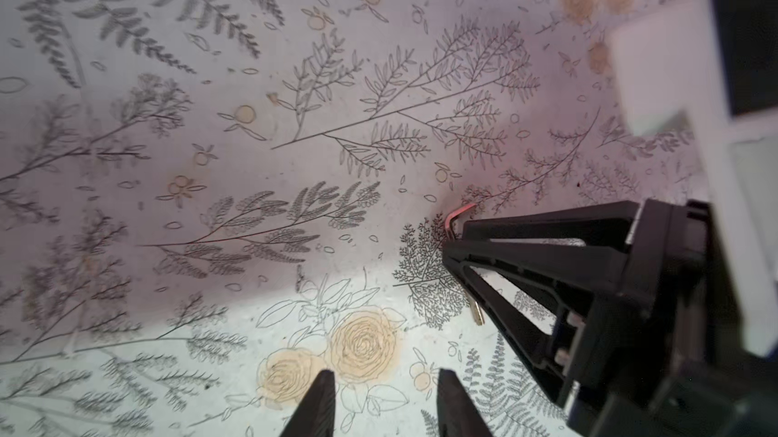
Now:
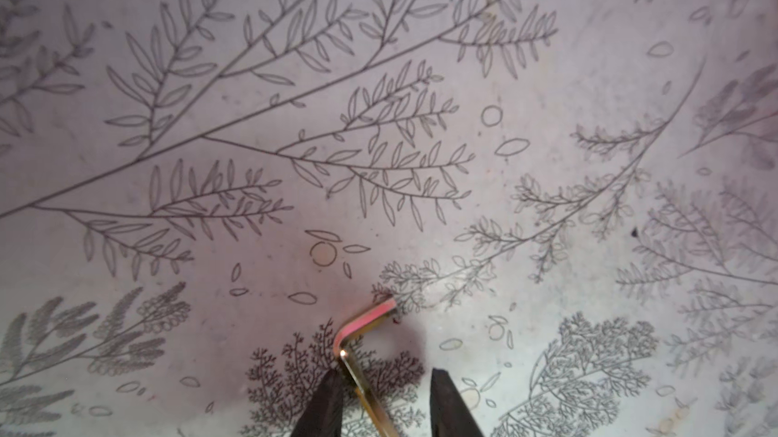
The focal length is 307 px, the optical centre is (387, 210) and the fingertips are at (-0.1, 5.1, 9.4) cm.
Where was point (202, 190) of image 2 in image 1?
[394, 136]
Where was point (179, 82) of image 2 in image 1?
[391, 87]
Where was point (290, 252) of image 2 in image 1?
[427, 172]
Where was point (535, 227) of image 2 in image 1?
[534, 175]
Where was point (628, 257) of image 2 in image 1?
[576, 198]
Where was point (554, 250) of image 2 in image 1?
[542, 189]
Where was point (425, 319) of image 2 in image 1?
[484, 217]
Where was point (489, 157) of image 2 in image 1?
[513, 137]
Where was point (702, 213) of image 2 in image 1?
[607, 178]
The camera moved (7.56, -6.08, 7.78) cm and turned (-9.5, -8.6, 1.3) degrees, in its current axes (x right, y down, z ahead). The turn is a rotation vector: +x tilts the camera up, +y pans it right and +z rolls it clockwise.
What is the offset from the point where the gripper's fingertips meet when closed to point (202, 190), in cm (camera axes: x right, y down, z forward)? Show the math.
Same point in image 1: (394, 136)
Lens distortion: small
Without the rotation = (394, 136) rotated by (9.5, 8.6, -1.3) degrees = (440, 77)
Disparity in x = 440 - 202 = 238 px
Pixels from centre = 440 - 387 = 53 px
Depth = (focal length × move right - pixels from centre × move ahead) / disparity = (307 × 7.56 - 53 × 7.78) / 238 = (2320.92 - 412.34) / 238 = 1908.58 / 238 = 8.0 cm
Right of the camera = (x - centre x) × depth / focal length = (202 - 387) × 8.0 / 307 = -4.8 cm
Down from the camera = (y - centre y) × depth / focal length = (190 - 210) × 8.0 / 307 = -0.5 cm
From the fingertips = (right, down, depth) - fingertips = (-4.8, -0.5, 8.0) - (-0.1, 5.1, 9.4) = (-4.7, -5.6, -1.4) cm
Would closing now pinch that exact spot? no
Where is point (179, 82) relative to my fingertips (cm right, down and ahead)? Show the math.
Same point in image 1: (391, 87)
Lens distortion: small
Without the rotation = (391, 87) rotated by (9.5, 8.6, -1.3) degrees = (436, 20)
Disparity in x = 436 - 179 = 257 px
Pixels from centre = 436 - 387 = 49 px
Depth = (focal length × move right - pixels from centre × move ahead) / disparity = (307 × 7.56 - 49 × 7.78) / 257 = (2320.92 - 381.22) / 257 = 1939.7 / 257 = 7.5 cm
Right of the camera = (x - centre x) × depth / focal length = (179 - 387) × 7.5 / 307 = -5.1 cm
Down from the camera = (y - centre y) × depth / focal length = (82 - 210) × 7.5 / 307 = -3.1 cm
From the fingertips = (right, down, depth) - fingertips = (-5.1, -3.1, 7.5) - (-0.1, 5.1, 9.4) = (-5.0, -8.2, -1.9) cm
Would closing now pinch that exact spot? no
